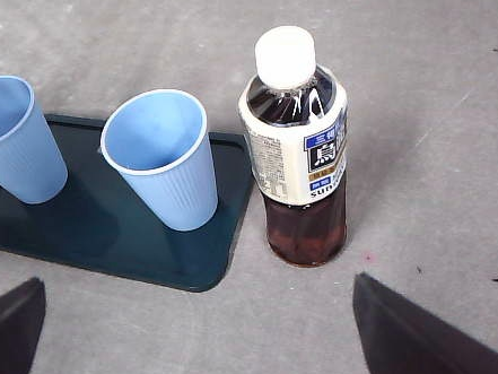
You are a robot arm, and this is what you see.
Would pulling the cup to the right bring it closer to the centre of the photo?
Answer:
yes
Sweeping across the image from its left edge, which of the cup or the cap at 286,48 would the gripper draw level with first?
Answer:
the cup
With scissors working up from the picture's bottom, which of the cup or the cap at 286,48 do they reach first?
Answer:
the cup
